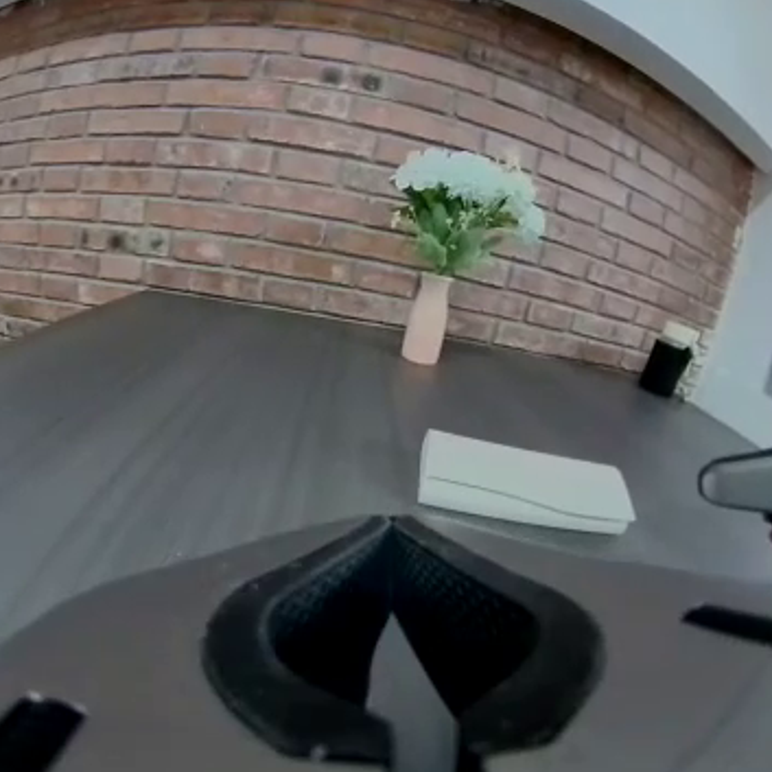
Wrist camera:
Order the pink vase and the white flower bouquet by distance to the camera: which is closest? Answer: the white flower bouquet
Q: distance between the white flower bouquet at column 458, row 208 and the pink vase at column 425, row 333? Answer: 17.9 cm
